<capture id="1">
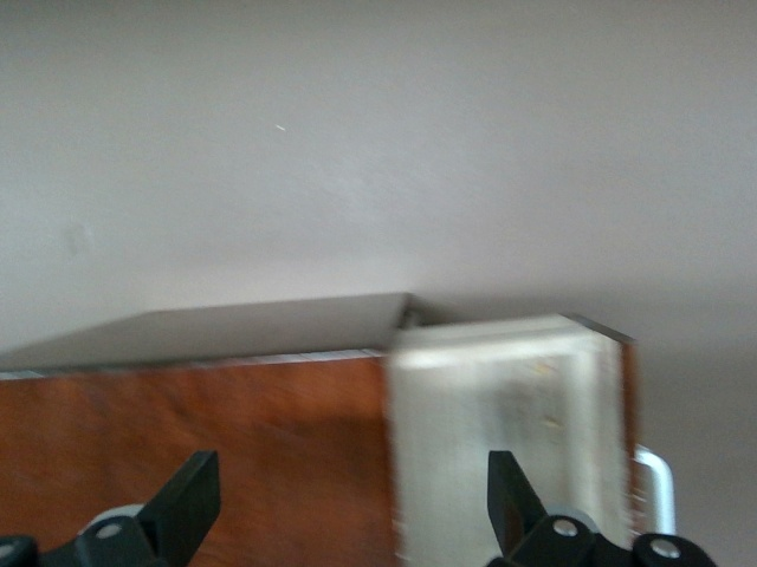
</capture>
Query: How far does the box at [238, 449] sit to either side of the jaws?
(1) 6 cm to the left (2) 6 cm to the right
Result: 1
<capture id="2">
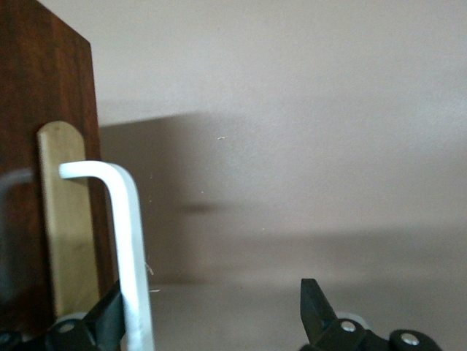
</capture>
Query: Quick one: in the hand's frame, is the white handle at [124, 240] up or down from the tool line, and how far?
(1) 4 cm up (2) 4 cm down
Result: 1
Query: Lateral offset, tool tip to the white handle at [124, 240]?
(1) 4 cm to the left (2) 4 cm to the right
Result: 1
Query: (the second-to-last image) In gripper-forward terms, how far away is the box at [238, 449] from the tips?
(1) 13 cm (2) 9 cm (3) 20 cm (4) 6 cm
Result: 4
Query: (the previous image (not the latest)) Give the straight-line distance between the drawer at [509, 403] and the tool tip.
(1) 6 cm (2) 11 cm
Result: 2
